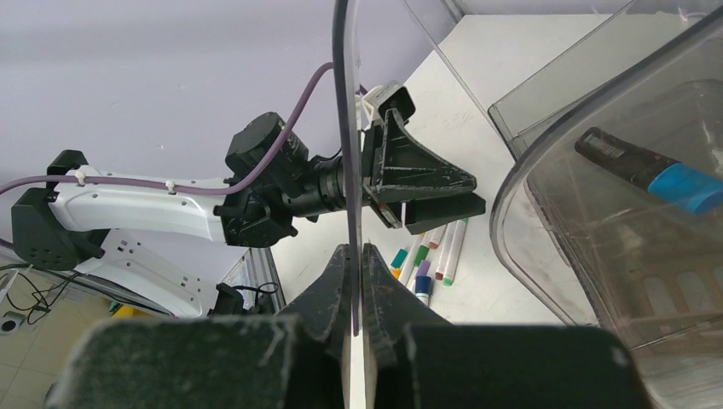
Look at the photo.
fingertips to the small blue cap @ 423,285 along approach axis:
149 mm.
sideways move to the small blue cap @ 423,285:
Right by 82 mm.
